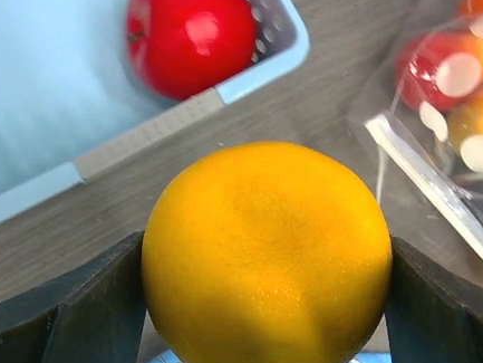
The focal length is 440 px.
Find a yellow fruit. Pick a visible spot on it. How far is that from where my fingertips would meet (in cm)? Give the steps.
Where the fingertips would meet: pixel (262, 244), depth ≈ 14.9 cm
Yellow fruit: pixel (267, 254), depth ≈ 11.0 cm
Ahead = object depth − fingertip depth = 11.0 − 14.9 = -3.9 cm
Right of the fingertips ≈ 0.2 cm
Down from the fingertips ≈ -0.2 cm
Total distance = √(ahead² + right² + down²) = √((-3.9)² + 0.2² + (-0.2)²) = 3.9 cm
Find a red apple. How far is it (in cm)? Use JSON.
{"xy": [191, 24], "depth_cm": 23.9}
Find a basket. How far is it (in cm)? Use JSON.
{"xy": [29, 105], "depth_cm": 27.3}
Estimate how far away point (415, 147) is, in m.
0.25
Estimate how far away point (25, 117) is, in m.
0.27
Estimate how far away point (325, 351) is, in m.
0.11
